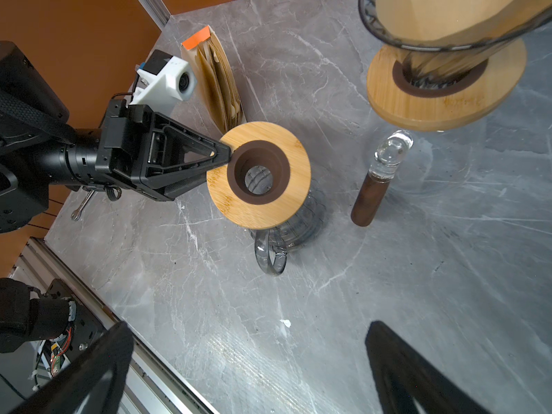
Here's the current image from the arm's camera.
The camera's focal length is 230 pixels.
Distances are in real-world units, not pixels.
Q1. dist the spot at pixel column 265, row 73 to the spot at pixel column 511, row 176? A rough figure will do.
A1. 378 mm

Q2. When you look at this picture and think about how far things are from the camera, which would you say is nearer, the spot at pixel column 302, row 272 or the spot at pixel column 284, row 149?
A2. the spot at pixel column 284, row 149

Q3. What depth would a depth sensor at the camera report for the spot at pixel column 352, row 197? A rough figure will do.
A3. 308 mm

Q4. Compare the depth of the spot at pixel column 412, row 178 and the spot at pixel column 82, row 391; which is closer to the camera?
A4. the spot at pixel column 82, row 391

